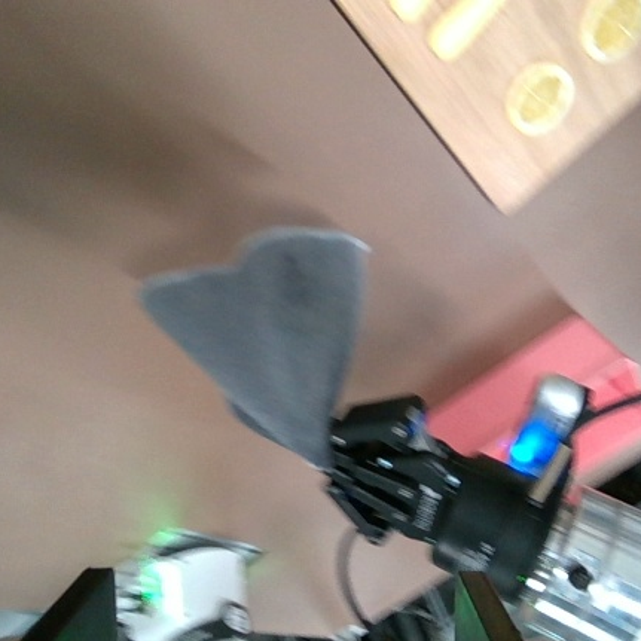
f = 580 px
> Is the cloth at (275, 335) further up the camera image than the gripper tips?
Yes.
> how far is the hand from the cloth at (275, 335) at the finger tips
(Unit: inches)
9.7 inches in a straight line.
